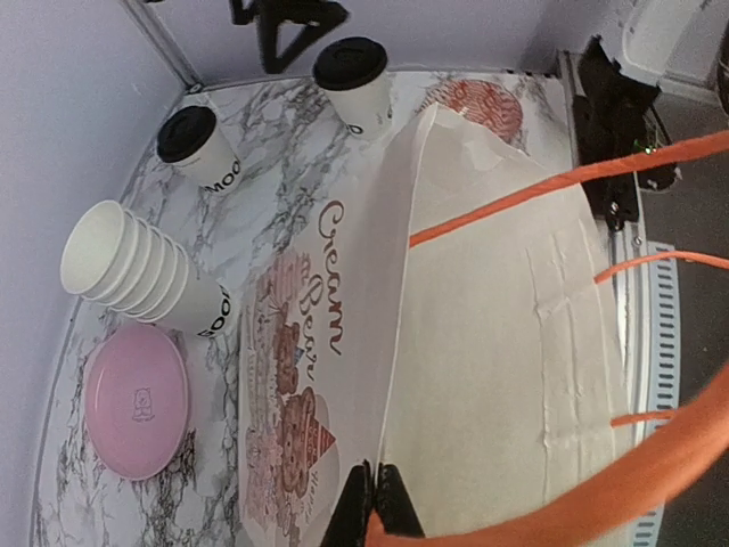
Of the two, point (701, 187) and point (152, 51), the one nearest the camera is point (701, 187).
Given point (68, 437) and point (680, 270), the farther one from the lens is point (68, 437).
Of point (422, 87) and point (101, 359), nearest the camera position is point (101, 359).
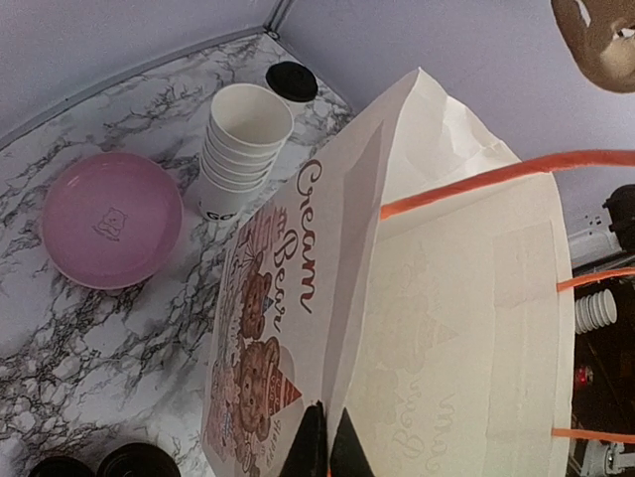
Of the two, point (66, 406) and point (311, 37), the one nearest the camera is point (66, 406).
Given point (479, 342) and point (355, 448), the farther one from the lens is point (479, 342).
Of point (356, 89) and point (205, 234), nearest the camera position is point (205, 234).
